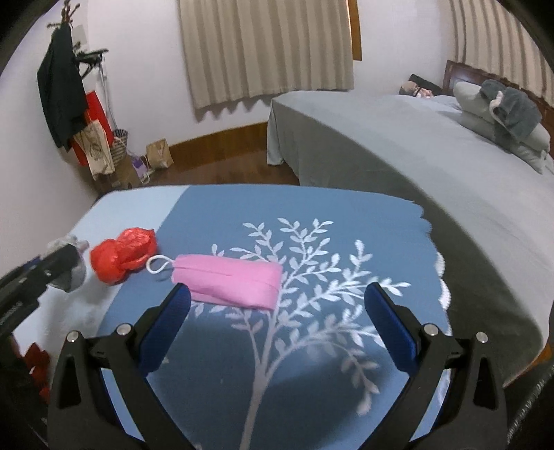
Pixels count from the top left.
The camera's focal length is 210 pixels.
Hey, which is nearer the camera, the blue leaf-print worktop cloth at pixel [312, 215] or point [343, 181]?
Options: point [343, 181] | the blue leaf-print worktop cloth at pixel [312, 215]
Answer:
the blue leaf-print worktop cloth at pixel [312, 215]
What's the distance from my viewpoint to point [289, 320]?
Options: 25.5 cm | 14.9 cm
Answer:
14.9 cm
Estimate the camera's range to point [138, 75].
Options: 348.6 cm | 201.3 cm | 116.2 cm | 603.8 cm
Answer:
116.2 cm
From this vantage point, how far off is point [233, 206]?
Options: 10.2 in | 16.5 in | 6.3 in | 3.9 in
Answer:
10.2 in
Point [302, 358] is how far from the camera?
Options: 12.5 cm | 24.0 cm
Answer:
12.5 cm
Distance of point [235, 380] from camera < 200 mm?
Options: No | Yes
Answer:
Yes
